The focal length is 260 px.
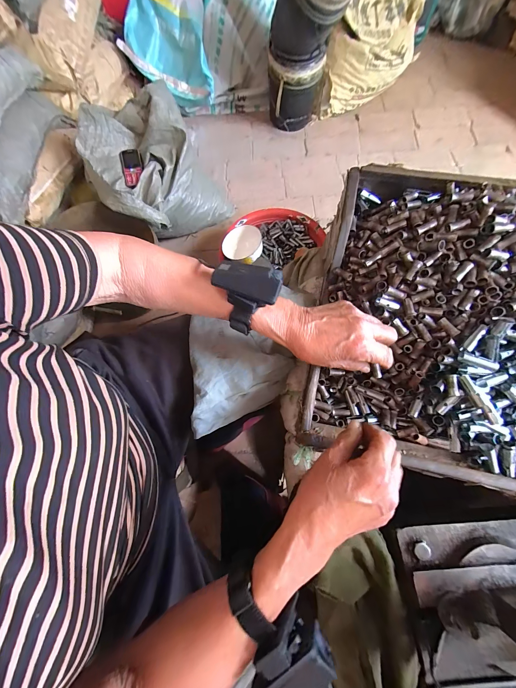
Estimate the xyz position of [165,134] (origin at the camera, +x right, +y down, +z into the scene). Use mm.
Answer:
(-258, -584, 717)

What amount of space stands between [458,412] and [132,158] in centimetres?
96.4

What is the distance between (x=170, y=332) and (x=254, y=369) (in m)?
0.16

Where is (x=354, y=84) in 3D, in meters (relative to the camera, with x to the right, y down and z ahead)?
(0.410, -1.107, 1.096)

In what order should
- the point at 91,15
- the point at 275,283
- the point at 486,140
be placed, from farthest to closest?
the point at 486,140
the point at 91,15
the point at 275,283

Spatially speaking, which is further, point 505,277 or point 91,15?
point 91,15

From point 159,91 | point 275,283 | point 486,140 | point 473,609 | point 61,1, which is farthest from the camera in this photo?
point 486,140

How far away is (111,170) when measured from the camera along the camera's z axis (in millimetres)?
733

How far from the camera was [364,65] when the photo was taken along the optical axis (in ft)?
3.43

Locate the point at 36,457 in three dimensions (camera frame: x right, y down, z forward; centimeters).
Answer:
(-16.5, 8.4, 19.1)

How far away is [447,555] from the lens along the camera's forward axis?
1.045 ft

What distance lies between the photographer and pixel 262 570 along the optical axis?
0.729ft

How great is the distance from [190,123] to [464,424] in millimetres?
1563

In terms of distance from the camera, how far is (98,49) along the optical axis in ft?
2.99

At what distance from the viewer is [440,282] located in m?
0.32

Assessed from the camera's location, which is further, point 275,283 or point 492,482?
point 492,482

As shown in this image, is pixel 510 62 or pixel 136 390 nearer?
pixel 136 390

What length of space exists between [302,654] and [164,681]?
11.8cm

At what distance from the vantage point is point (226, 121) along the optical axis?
1.21 m

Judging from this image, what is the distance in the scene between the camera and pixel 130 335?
0.44 meters

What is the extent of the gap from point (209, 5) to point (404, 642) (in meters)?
1.85

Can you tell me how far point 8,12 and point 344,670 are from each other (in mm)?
1430

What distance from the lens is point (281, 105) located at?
1127mm
